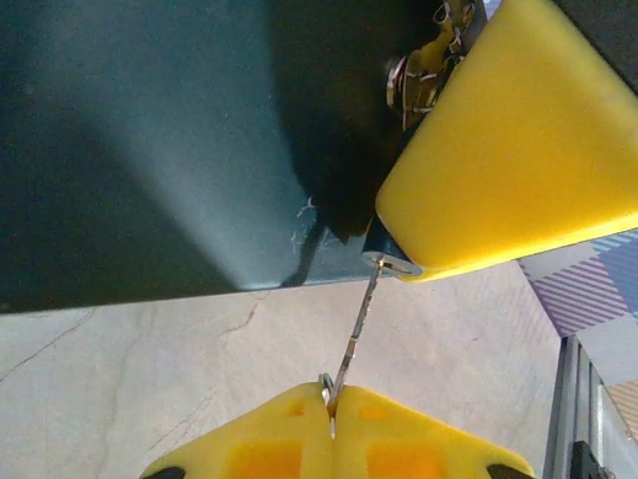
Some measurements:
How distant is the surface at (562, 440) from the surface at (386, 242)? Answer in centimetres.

46.8

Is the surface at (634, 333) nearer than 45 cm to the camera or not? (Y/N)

N

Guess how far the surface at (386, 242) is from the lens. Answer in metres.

0.080

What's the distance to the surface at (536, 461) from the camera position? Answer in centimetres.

38.5

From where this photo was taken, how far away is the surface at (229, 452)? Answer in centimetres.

6.9

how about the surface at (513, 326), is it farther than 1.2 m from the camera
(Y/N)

N

